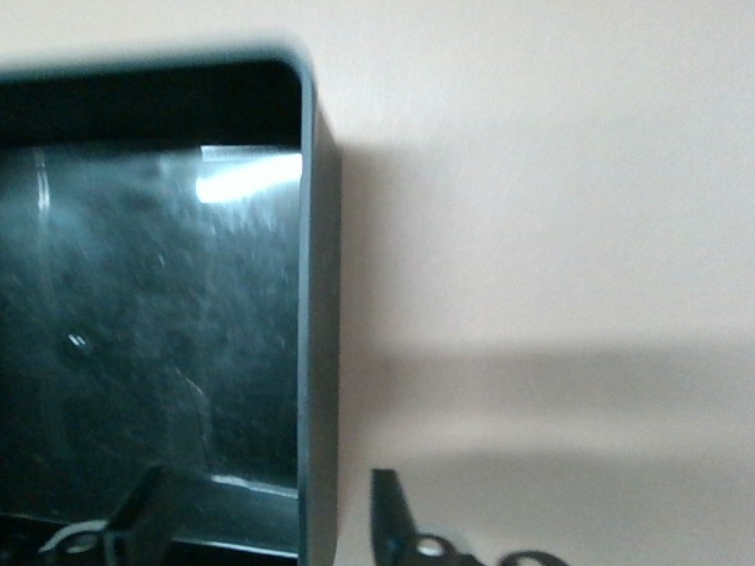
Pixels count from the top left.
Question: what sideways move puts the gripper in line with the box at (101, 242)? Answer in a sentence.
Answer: Laterally, the box at (101, 242) lies away from the gripper tips by 10.2 cm to the left.

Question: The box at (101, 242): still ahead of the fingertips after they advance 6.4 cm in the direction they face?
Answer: Yep

